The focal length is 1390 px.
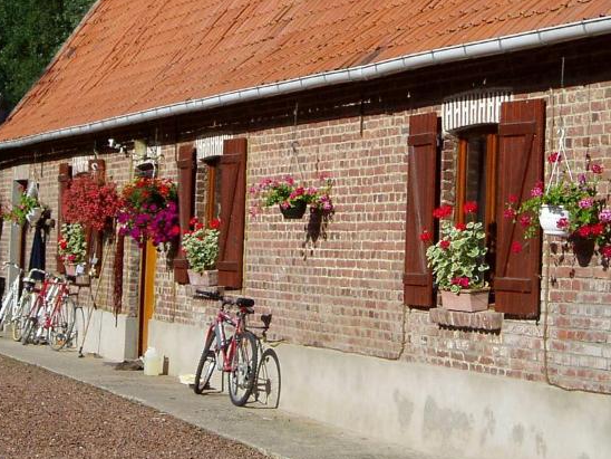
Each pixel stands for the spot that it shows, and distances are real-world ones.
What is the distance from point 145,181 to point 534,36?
327 inches

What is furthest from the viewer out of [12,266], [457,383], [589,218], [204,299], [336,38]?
[12,266]

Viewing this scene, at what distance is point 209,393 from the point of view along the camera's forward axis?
591 inches

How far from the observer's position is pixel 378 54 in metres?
11.4

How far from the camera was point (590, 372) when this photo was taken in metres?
9.28

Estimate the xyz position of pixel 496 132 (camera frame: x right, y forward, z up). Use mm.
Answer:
(1487, 10751, 754)

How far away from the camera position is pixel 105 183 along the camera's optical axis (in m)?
18.7

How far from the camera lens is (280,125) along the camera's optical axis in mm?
13984

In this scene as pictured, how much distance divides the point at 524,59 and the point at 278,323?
16.1ft

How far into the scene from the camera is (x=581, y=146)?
9.44 metres

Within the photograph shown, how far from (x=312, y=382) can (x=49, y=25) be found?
2064 cm

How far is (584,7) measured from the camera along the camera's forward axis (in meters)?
9.06

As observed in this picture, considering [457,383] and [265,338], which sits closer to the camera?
[457,383]

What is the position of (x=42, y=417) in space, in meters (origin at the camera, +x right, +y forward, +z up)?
(-2.36, 12.63, -1.68)

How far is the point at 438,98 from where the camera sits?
11194 mm

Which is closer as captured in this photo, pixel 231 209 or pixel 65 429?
pixel 65 429

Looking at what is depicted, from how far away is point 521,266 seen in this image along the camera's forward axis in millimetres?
9954

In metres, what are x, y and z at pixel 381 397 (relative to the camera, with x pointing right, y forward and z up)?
(0.65, 11.93, -1.42)

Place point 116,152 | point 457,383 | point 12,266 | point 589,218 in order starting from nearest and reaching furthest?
point 589,218
point 457,383
point 116,152
point 12,266

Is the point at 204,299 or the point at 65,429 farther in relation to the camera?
the point at 204,299

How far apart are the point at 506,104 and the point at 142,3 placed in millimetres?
11825

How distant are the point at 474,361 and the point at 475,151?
1681mm

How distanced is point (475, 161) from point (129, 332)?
27.3 feet
